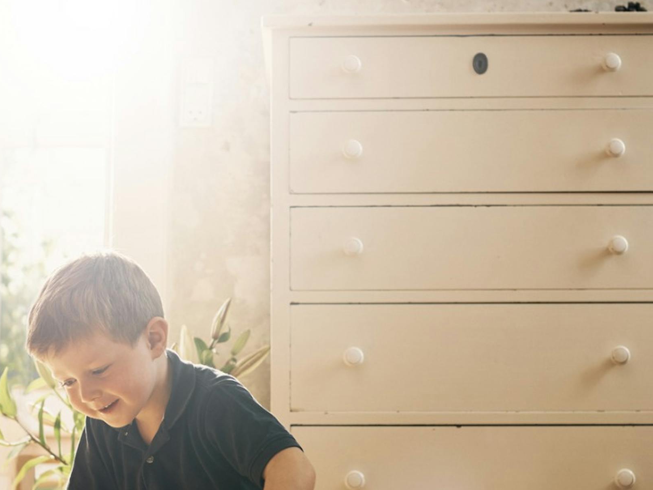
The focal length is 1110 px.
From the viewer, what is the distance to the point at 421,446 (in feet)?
6.76

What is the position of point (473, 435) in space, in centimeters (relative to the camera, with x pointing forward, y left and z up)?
(207, -27, -35)

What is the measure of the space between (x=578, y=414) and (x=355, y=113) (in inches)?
27.7

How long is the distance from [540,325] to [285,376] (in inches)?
19.0

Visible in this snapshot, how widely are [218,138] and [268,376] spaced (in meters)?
0.59

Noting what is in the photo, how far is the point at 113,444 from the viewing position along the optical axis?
164 centimetres

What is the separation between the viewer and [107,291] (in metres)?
1.54

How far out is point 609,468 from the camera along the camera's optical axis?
6.77ft

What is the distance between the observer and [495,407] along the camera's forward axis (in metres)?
2.08

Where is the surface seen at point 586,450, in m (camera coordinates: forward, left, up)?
(2.07, -0.47, -0.38)

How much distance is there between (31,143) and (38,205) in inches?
12.5

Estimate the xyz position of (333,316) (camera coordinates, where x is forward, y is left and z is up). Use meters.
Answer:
(2.09, -0.01, -0.13)

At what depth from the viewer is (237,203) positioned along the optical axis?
2.65 m

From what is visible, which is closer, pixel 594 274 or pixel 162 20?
pixel 594 274

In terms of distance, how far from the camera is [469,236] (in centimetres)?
214

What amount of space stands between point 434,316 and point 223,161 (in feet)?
2.60

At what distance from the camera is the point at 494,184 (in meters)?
2.16

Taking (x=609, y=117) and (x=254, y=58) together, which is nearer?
(x=609, y=117)

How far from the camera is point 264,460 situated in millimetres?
1448

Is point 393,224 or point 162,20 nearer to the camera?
point 393,224

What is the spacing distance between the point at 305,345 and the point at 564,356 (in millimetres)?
480
